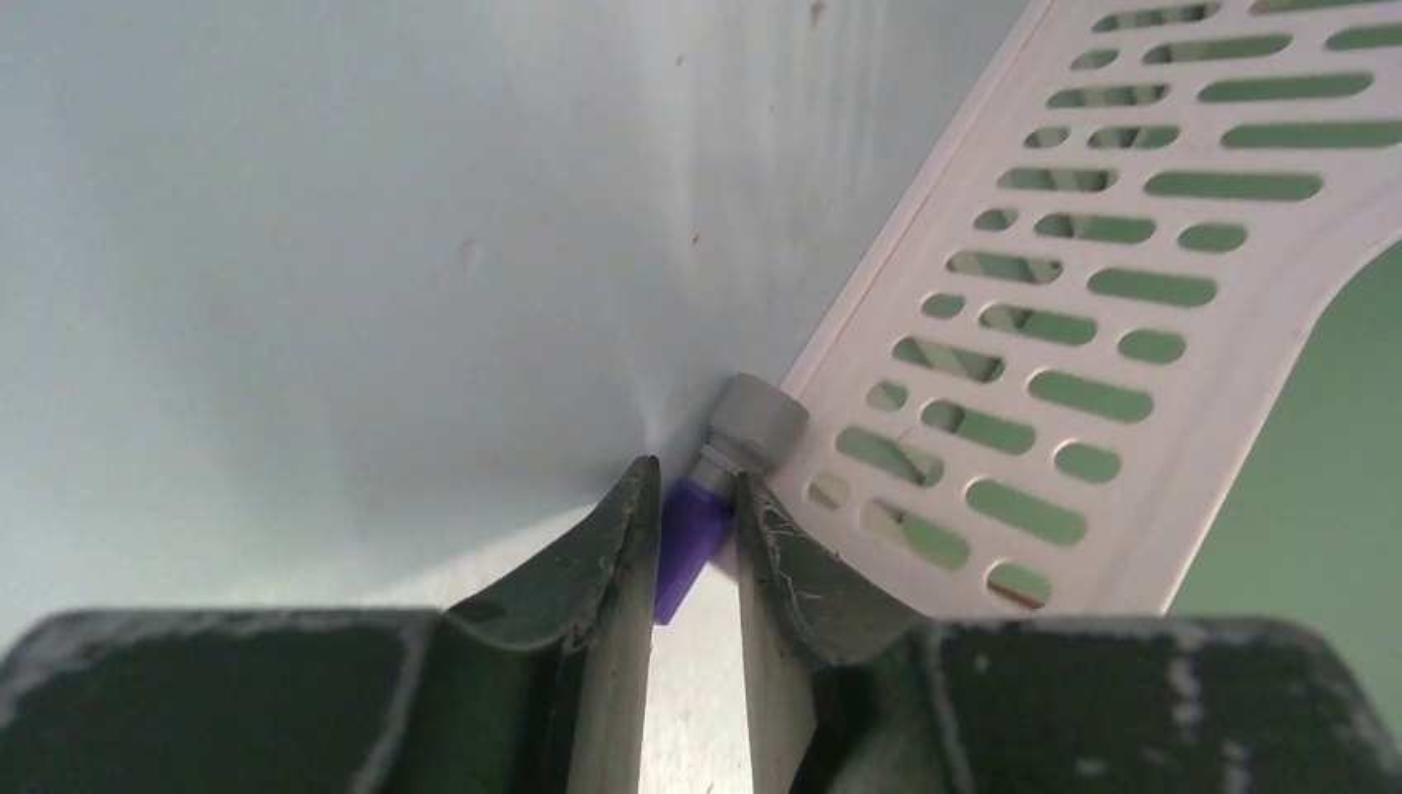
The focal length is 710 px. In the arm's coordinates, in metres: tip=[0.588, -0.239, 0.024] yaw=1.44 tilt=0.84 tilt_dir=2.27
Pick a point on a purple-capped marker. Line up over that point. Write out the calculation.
Purple-capped marker: pixel (756, 417)
Where the gripper would land: (696, 483)
Offset right in the image ≈ 0.013 m
Offset up in the image ≈ 0.013 m
Image right, in the arm's axes = (cos(yaw), sin(yaw)) = (cos(1.44), sin(1.44)) = (0.130, 0.991)
Image up, in the arm's axes = (-sin(yaw), cos(yaw)) = (-0.991, 0.130)
Move = offset right · image right + offset up · image up = 0.013 · (0.130, 0.991) + 0.013 · (-0.991, 0.130) = (-0.011, 0.015) m
New position = tip + move = (0.588, -0.239) + (-0.011, 0.015) = (0.577, -0.224) m
Length of the move = √((-0.011)² + 0.015²) = 0.019 m
Lined up before the move (within 0.02 m)? 0.019 < 0.02, so yes
